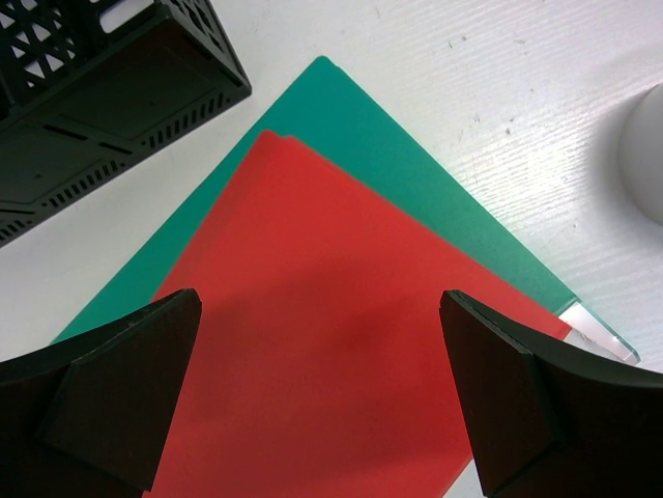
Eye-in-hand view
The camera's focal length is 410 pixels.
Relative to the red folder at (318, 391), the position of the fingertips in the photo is higher.
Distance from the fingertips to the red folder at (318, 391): 9.9 centimeters.
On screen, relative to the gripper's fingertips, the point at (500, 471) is lower.
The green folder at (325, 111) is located 13.7 centimeters from the end effector's fingertips.
